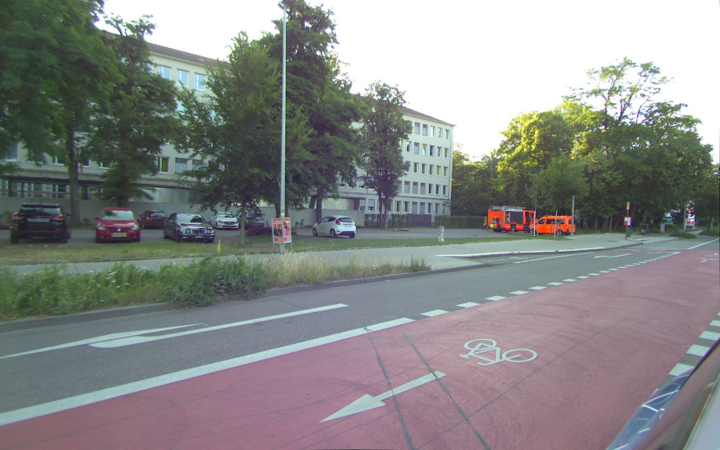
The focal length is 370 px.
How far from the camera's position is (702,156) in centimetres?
4141

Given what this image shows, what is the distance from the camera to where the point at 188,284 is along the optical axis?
652cm

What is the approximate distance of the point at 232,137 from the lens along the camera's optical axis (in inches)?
654

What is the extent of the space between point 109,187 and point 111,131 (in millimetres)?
4984

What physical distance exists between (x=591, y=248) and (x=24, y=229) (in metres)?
27.4

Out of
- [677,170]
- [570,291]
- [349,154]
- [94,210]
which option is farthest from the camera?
[677,170]

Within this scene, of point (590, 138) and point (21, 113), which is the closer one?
point (21, 113)

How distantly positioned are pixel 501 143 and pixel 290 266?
71.0 metres

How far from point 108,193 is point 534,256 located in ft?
96.4

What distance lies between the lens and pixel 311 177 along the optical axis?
21648mm

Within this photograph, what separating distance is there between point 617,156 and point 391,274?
46.8 meters

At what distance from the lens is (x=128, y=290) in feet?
21.3

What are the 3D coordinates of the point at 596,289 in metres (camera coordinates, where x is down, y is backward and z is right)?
(1.51, -8.47, 5.49)

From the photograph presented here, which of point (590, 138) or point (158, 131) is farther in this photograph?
point (590, 138)

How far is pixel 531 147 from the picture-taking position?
57.4 meters

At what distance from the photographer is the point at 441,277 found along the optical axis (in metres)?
10.2

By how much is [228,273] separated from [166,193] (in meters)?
29.8

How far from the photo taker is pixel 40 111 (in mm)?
14036

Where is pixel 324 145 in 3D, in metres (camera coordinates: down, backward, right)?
(-4.40, -22.59, -1.84)

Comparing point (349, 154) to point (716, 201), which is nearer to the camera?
point (349, 154)

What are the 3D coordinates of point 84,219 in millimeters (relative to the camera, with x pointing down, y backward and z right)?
(-118, -29655, -21596)

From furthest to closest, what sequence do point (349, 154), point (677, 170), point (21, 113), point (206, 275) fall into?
point (677, 170) → point (349, 154) → point (21, 113) → point (206, 275)

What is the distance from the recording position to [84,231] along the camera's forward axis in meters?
23.2
